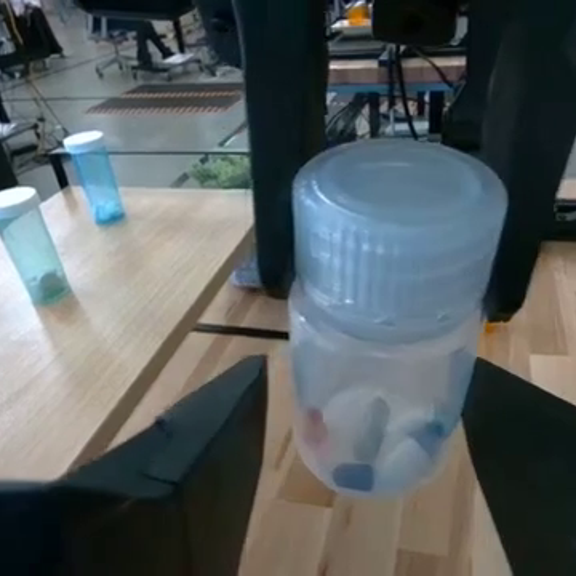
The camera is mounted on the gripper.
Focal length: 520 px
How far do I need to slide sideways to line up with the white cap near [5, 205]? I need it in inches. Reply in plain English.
Lining my fingers up with the white cap near [5, 205] takes a sideways move of 7.1 inches to the left.
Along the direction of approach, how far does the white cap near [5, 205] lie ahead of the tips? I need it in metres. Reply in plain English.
The axial distance from the jaws to the white cap near [5, 205] is 0.173 metres.
